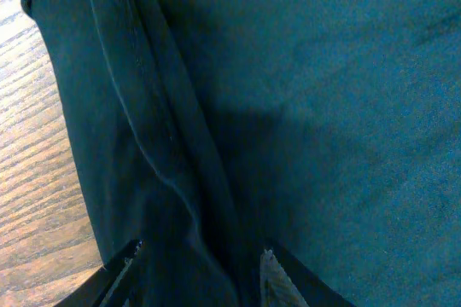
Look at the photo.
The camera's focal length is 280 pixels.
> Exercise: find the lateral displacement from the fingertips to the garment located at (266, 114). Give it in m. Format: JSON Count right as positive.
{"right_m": 0.029}
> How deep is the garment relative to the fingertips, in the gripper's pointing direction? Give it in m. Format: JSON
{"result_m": 0.038}
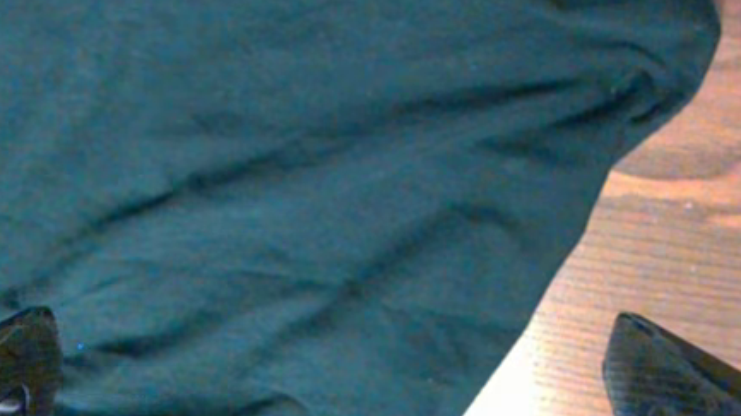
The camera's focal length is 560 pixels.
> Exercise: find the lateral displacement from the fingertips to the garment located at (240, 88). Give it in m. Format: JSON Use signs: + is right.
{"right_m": -0.038}
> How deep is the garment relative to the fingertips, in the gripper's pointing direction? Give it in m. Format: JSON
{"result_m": 0.144}
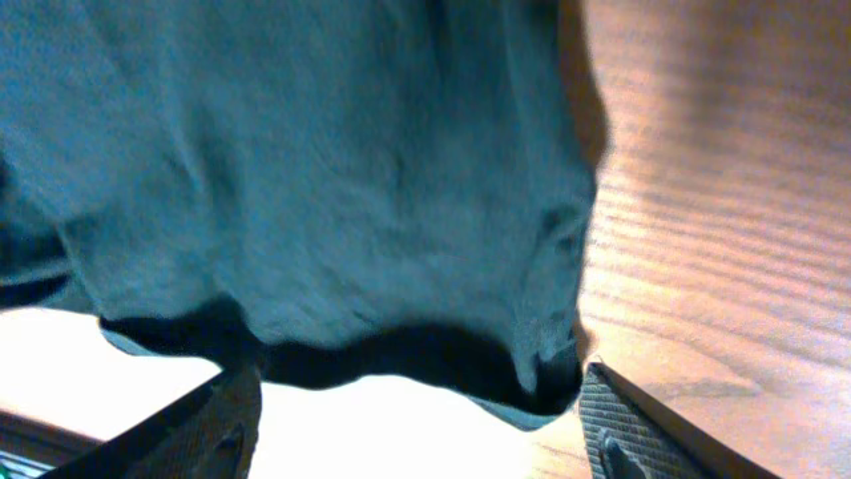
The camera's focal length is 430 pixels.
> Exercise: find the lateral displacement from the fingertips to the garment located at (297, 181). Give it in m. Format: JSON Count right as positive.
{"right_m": -0.039}
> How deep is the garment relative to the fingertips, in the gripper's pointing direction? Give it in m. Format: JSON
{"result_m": 0.057}
